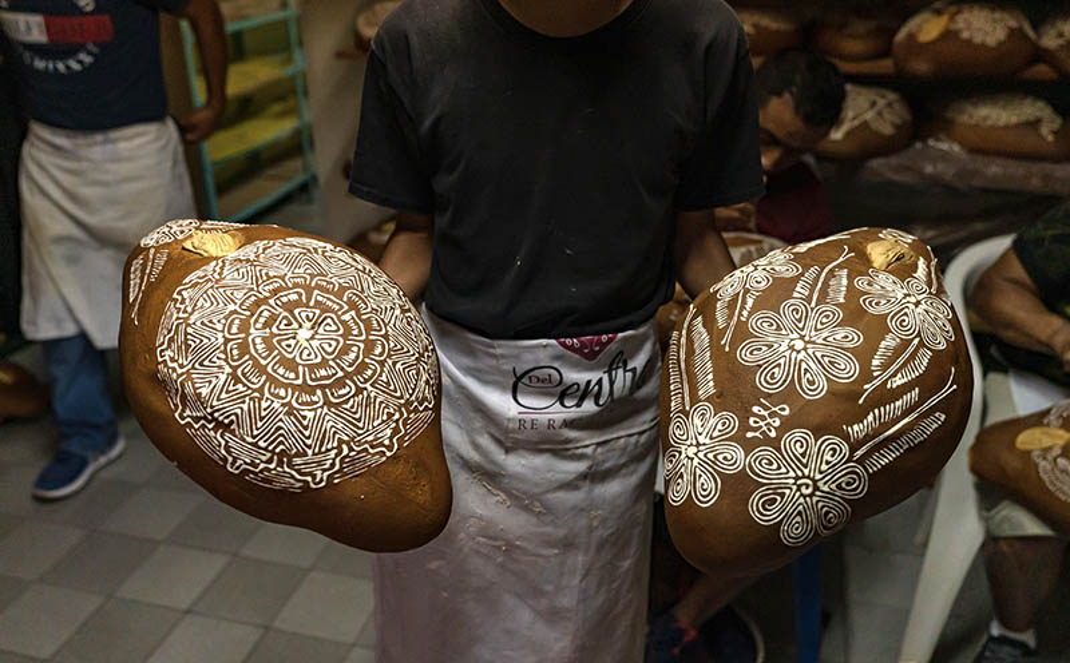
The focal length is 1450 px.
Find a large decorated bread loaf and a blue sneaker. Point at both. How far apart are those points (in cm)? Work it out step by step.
Large decorated bread loaf: pixel (808, 397), depth ≈ 178.7 cm
Blue sneaker: pixel (72, 472), depth ≈ 343.1 cm
Offset in the image plane ≈ 145.8 cm
Depth offset = 343.1 - 178.7 = 164.4 cm
Straight-line distance = √(offset in the image plane² + depth offset²) = √(145.8² + 164.4²) = 219.7 cm
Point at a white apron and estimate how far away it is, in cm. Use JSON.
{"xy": [91, 219], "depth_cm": 331.2}
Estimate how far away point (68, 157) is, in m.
3.245
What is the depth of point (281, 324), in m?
1.800
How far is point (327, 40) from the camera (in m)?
4.158
